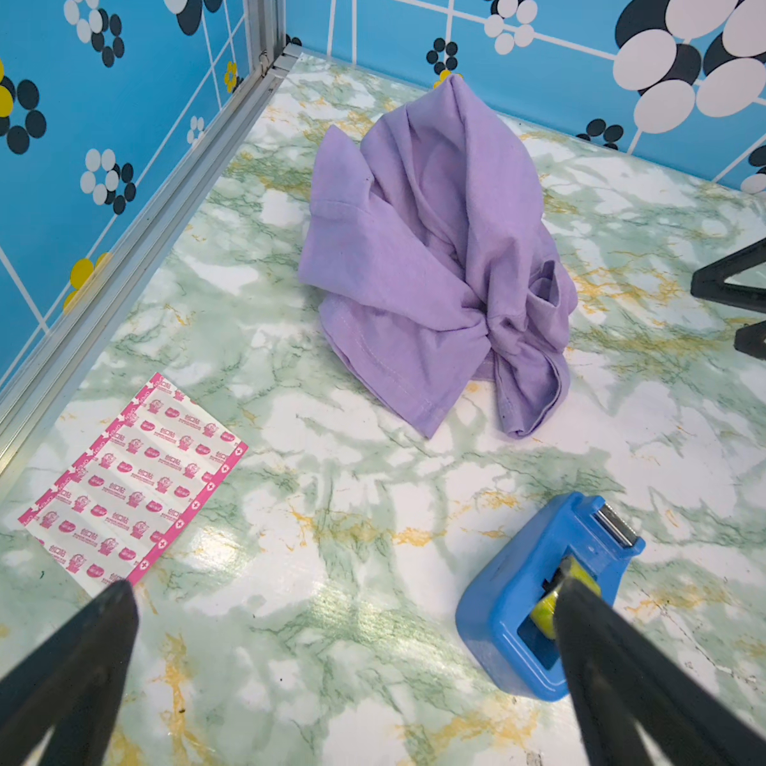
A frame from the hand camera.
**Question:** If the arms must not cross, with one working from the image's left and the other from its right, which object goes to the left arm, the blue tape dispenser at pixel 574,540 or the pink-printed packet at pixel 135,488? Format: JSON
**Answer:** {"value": "the pink-printed packet"}

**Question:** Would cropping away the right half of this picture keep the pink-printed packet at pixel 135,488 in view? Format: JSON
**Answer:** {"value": "yes"}

